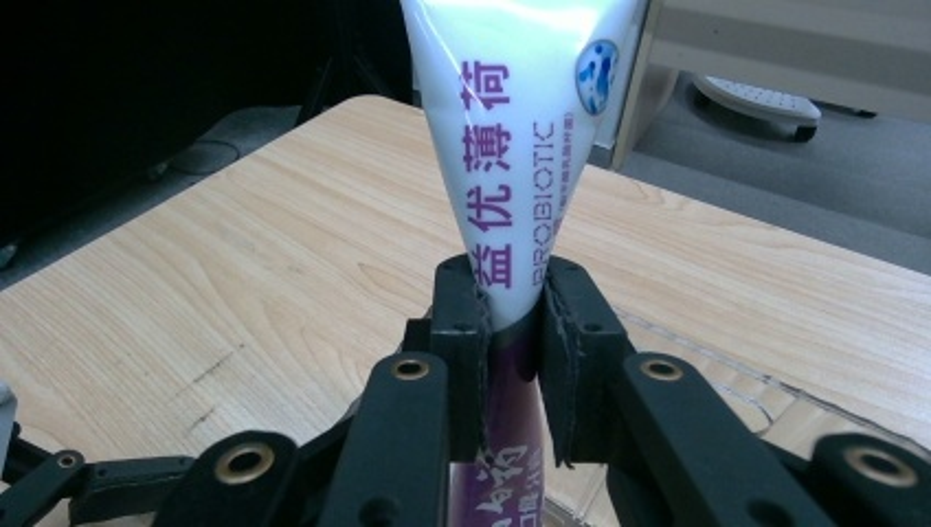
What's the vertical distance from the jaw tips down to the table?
0.126 m

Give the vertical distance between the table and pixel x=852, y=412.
0.000 m

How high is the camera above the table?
0.210 m

